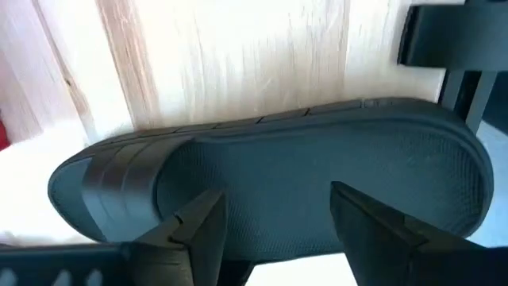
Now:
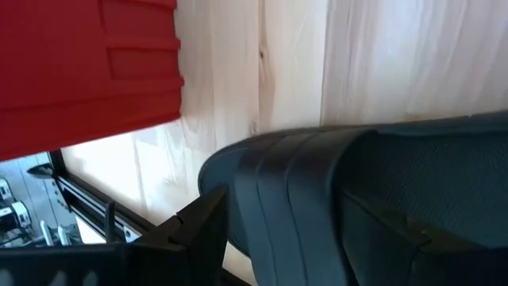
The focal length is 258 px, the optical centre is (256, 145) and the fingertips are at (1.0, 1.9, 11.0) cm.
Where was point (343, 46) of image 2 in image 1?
[131, 73]
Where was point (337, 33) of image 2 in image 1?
[123, 63]
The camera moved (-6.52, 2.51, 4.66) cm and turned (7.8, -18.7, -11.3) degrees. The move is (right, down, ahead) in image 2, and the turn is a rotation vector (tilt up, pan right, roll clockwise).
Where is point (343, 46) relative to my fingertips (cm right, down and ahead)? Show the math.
Match in image 1: (131, 73)
Lens distortion: small
Corrected for the turn = (131, 73) rotated by (-7.8, 18.7, 11.3) degrees = (236, 102)
Disparity in x = 236 − 343 = -107 px
Pixels from centre = 236 − 256 = -20 px
Depth = (focal length × move right − pixels from centre × move ahead) ÷ disparity = (258 × (-6.52) − (-20) × 4.66) ÷ (-107) = (-1682.16 − (-93.2)) ÷ (-107) = -1588.96 ÷ (-107) = 14.9 cm
Right of the camera = (x − centre x) × depth ÷ focal length = (343 − 256) × 14.9 ÷ 258 = 5.0 cm
Down from the camera = (y − centre y) × depth ÷ focal length = (46 − 145) × 14.9 ÷ 258 = -5.7 cm
Offset = (right, down, depth) − fingertips = (5.0, -5.7, 14.9) − (1.0, 1.9, 11.0) = (4.0, -7.6, 3.9) cm
Would the fingertips close on that exact spot? no
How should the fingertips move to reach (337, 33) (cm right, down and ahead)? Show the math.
Match in image 1: (123, 63)
Lens distortion: small
Corrected for the turn = (123, 63) rotated by (-7.8, 18.7, 11.3) degrees = (232, 92)
Disparity in x = 232 − 337 = -105 px
Pixels from centre = 232 − 256 = -24 px
Depth = (focal length × move right − pixels from centre × move ahead) ÷ disparity = (258 × (-6.52) − (-24) × 4.66) ÷ (-105) = (-1682.16 − (-111.84)) ÷ (-105) = -1570.32 ÷ (-105) = 15.0 cm
Right of the camera = (x − centre x) × depth ÷ focal length = (337 − 256) × 15.0 ÷ 258 = 4.7 cm
Down from the camera = (y − centre y) × depth ÷ focal length = (33 − 145) × 15.0 ÷ 258 = -6.5 cm
Offset = (right, down, depth) − fingertips = (4.7, -6.5, 15.0) − (1.0, 1.9, 11.0) = (3.7, -8.4, 4.0) cm
Would the fingertips close on that exact spot? no
